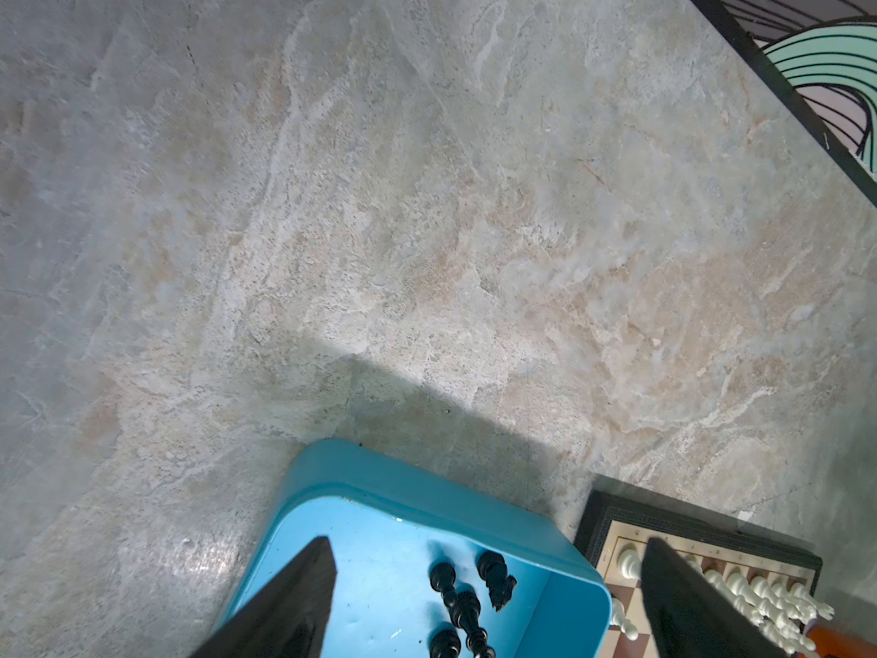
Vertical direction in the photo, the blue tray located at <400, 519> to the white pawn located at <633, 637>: down.
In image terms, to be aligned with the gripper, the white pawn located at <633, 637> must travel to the left.
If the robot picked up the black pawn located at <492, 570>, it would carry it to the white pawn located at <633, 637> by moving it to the right in the frame.
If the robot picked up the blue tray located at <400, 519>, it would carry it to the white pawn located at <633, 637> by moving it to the right in the frame.
